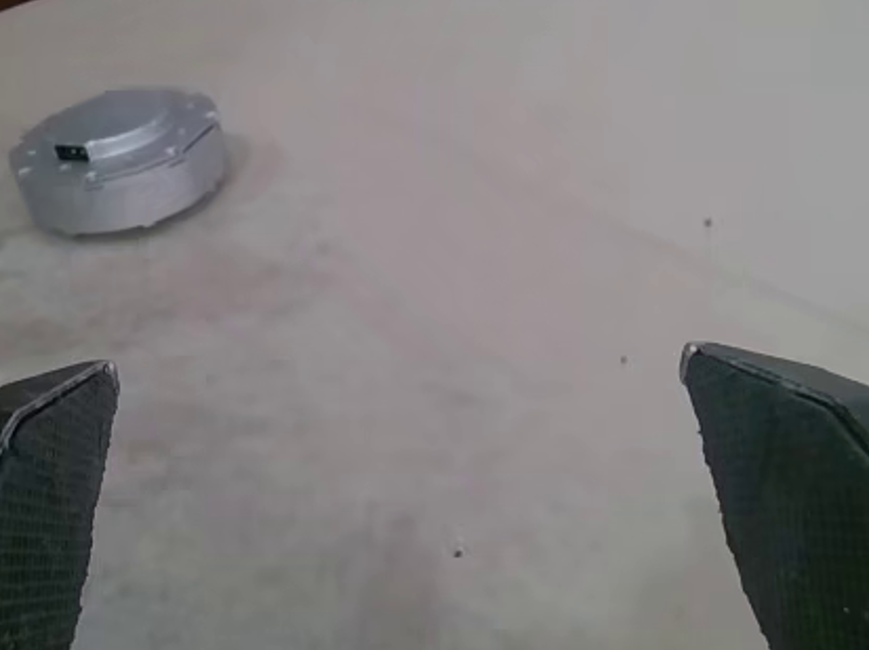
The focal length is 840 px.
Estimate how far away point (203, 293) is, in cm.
31.4
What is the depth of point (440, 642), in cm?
18.6
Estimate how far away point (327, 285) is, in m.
0.308
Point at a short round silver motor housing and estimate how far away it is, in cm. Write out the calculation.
Position in the image: (118, 196)
Edges: (23, 201), (220, 122)
Size in pixels = √((220 - 23)² + (201 - 122)²) = 212 px
True size ≈ 9.1 cm
Distance = focal length · true size / size in pixels = 840 · 9.1 / 212 = 36.1 cm
